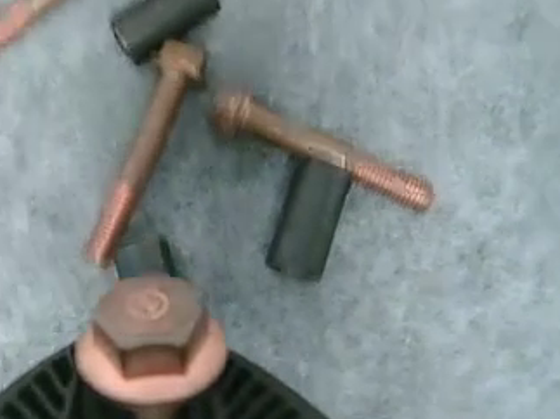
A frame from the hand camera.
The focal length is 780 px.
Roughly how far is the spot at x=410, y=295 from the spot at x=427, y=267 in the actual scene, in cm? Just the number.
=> 1.1
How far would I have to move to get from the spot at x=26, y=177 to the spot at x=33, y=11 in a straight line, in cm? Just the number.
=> 5.7
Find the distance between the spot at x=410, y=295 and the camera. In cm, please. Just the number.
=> 25.5
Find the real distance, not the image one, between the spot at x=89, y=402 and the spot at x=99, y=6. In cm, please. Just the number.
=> 18.8
